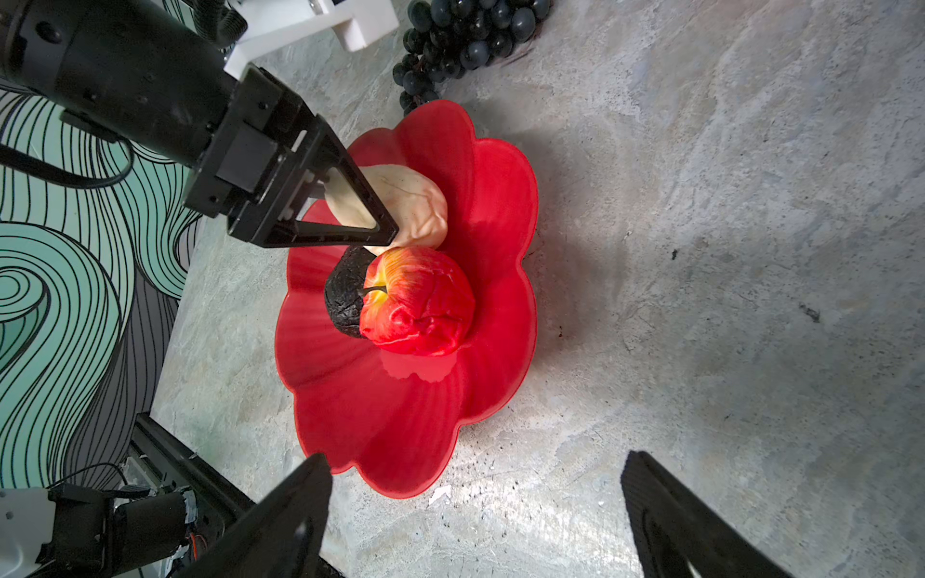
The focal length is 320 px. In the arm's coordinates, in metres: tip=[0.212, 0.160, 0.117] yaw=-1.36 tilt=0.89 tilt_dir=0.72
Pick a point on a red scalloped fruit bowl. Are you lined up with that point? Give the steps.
Red scalloped fruit bowl: pixel (401, 426)
Where the gripper would land, going straight down: (575, 430)
Error right in the image ≈ -0.113 m
Error up in the image ≈ -0.002 m
Image right, in the arm's axes = (cos(yaw), sin(yaw)) = (cos(-1.36), sin(-1.36)) = (0.209, -0.978)
Image up, in the arm's axes = (-sin(yaw), cos(yaw)) = (0.978, 0.209)
Move = error right × image right + error up × image up = -0.113 × (0.209, -0.978) + (-0.002) × (0.978, 0.209) = (-0.026, 0.110) m
New position = tip + move = (0.212, 0.160) + (-0.026, 0.110) = (0.186, 0.270) m
Length of the move = √((-0.026)² + 0.110²) = 0.113 m
Lined up (within 0.02 m)? 0.113 ≥ 0.02, so no
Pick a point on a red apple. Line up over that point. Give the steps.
Red apple: pixel (417, 305)
Where the gripper would land, going straight down: (575, 430)
Error right in the image ≈ -0.071 m
Error up in the image ≈ 0.065 m
Image right, in the arm's axes = (cos(yaw), sin(yaw)) = (cos(-1.36), sin(-1.36)) = (0.209, -0.978)
Image up, in the arm's axes = (-sin(yaw), cos(yaw)) = (0.978, 0.209)
Move = error right × image right + error up × image up = -0.071 × (0.209, -0.978) + 0.065 × (0.978, 0.209) = (0.049, 0.083) m
New position = tip + move = (0.212, 0.160) + (0.049, 0.083) = (0.261, 0.243) m
Length of the move = √(0.049² + 0.083²) = 0.096 m
Already lined up (within 0.02 m)? 0.096 ≥ 0.02, so no
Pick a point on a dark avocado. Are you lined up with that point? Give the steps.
Dark avocado: pixel (345, 295)
Where the gripper would land, going straight down: (575, 430)
Error right in the image ≈ -0.154 m
Error up in the image ≈ 0.085 m
Image right, in the arm's axes = (cos(yaw), sin(yaw)) = (cos(-1.36), sin(-1.36)) = (0.209, -0.978)
Image up, in the arm's axes = (-sin(yaw), cos(yaw)) = (0.978, 0.209)
Move = error right × image right + error up × image up = -0.154 × (0.209, -0.978) + 0.085 × (0.978, 0.209) = (0.051, 0.168) m
New position = tip + move = (0.212, 0.160) + (0.051, 0.168) = (0.263, 0.328) m
Length of the move = √(0.051² + 0.168²) = 0.176 m
Lined up (within 0.02 m)? 0.176 ≥ 0.02, so no
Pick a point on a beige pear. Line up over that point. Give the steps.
Beige pear: pixel (416, 200)
Where the gripper would land, going straight down: (575, 430)
Error right in the image ≈ -0.081 m
Error up in the image ≈ 0.135 m
Image right, in the arm's axes = (cos(yaw), sin(yaw)) = (cos(-1.36), sin(-1.36)) = (0.209, -0.978)
Image up, in the arm's axes = (-sin(yaw), cos(yaw)) = (0.978, 0.209)
Move = error right × image right + error up × image up = -0.081 × (0.209, -0.978) + 0.135 × (0.978, 0.209) = (0.115, 0.107) m
New position = tip + move = (0.212, 0.160) + (0.115, 0.107) = (0.327, 0.267) m
Length of the move = √(0.115² + 0.107²) = 0.157 m
Already lined up (within 0.02 m)? 0.157 ≥ 0.02, so no
